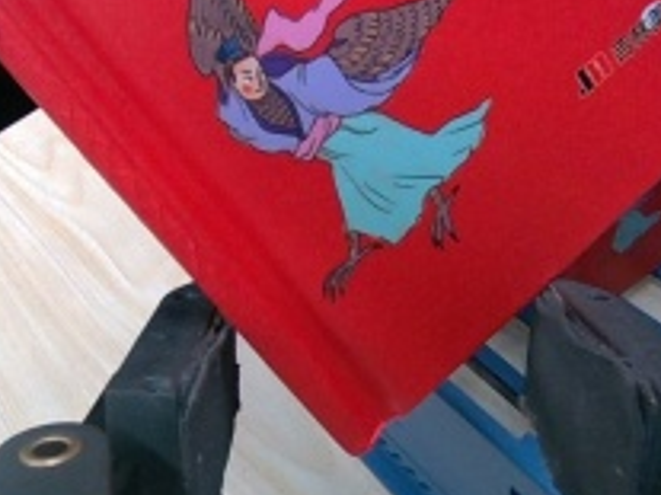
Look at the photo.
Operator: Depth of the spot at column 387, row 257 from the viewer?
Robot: About 3.5in
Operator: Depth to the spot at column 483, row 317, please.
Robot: About 3.7in
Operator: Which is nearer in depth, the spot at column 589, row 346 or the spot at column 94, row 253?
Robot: The spot at column 589, row 346
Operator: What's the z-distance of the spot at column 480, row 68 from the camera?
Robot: About 3.5in
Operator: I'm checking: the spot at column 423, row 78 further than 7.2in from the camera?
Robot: No
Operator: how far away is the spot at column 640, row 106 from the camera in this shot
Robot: About 3.8in
